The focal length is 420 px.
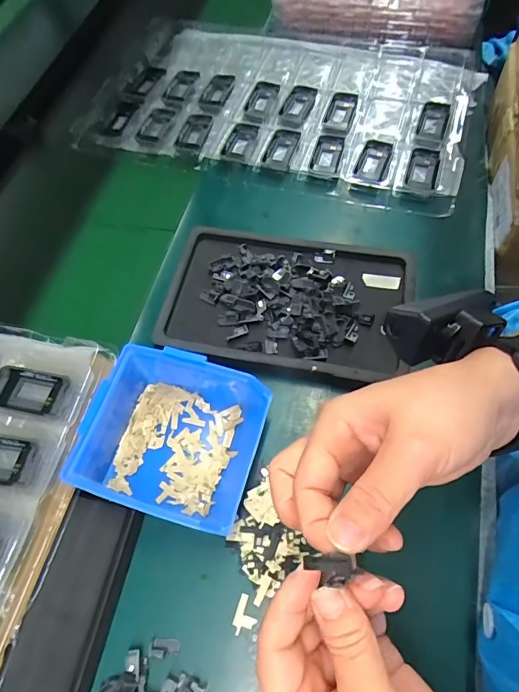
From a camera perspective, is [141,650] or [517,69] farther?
[517,69]

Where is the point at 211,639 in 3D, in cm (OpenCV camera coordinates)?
(-3.6, 22.3, 32.0)

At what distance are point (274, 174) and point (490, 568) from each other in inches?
18.25

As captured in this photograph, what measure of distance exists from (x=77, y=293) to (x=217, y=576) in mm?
438

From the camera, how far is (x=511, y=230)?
0.43 m

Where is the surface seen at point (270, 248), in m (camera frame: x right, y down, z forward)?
(0.012, -0.108, 0.467)

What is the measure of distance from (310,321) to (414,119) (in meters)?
0.38

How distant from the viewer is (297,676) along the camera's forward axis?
0.580 feet

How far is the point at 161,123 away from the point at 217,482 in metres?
0.49

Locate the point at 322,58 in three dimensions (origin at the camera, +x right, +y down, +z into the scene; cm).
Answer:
(9.4, -43.1, 63.1)

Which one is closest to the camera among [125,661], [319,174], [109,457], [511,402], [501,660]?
[511,402]

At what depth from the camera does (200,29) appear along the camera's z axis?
0.66 m

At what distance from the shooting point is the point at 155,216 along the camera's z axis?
0.52 m

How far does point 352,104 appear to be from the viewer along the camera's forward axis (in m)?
0.58

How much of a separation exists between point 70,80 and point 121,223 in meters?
0.79

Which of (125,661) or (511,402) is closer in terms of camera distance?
(511,402)

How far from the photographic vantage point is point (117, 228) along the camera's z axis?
1.786 feet

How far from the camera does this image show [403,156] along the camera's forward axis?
0.54 meters

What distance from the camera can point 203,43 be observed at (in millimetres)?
655

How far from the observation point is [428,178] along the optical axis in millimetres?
527

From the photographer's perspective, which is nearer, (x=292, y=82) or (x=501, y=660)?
(x=501, y=660)

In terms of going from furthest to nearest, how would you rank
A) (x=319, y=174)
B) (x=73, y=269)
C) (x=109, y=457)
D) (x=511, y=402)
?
1. (x=73, y=269)
2. (x=319, y=174)
3. (x=109, y=457)
4. (x=511, y=402)

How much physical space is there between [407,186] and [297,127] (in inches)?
6.78
